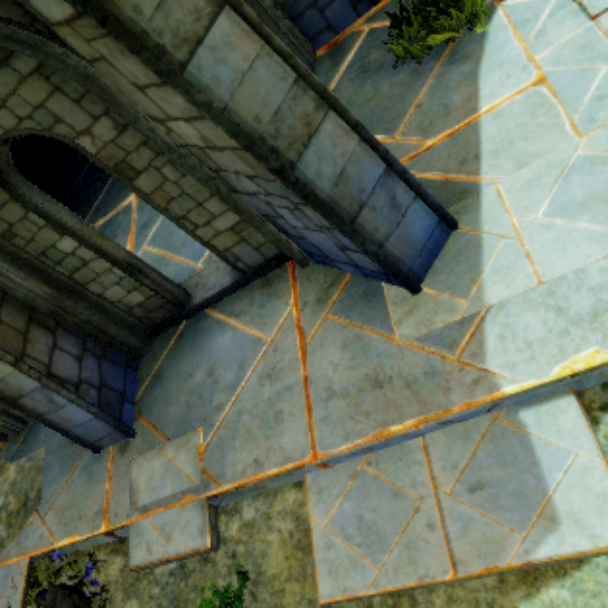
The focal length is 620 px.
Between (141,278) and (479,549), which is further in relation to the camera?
(141,278)

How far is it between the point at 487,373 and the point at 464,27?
3922 millimetres

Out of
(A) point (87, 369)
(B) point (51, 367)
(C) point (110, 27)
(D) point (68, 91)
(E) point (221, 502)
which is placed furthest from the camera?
(A) point (87, 369)

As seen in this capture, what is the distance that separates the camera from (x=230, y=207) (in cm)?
601

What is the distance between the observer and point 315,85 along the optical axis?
453cm

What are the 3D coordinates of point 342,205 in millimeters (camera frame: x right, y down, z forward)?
(252, -752, 4928)

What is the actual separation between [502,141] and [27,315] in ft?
16.2

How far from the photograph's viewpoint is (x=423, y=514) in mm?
4746

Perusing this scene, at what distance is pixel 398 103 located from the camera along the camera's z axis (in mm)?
6939

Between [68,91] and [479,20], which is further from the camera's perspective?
[479,20]

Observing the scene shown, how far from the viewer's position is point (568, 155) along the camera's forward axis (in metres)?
5.39

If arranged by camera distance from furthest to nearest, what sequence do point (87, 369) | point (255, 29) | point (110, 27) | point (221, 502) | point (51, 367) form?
point (87, 369), point (51, 367), point (221, 502), point (255, 29), point (110, 27)

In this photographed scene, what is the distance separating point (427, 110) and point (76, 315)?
170 inches

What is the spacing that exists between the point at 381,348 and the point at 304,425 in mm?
953

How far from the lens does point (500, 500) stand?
449cm

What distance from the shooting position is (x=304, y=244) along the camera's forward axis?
6.04 meters

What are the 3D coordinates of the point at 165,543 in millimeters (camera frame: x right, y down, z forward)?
(-1383, 2363, 5878)

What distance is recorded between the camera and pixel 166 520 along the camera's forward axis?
5986 mm

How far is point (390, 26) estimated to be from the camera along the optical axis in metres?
7.33

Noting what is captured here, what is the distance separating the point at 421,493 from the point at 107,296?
13.2ft

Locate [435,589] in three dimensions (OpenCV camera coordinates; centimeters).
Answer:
(87, 199, 452)

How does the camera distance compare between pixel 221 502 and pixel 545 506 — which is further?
pixel 221 502

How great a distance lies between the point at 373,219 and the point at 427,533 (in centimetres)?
239
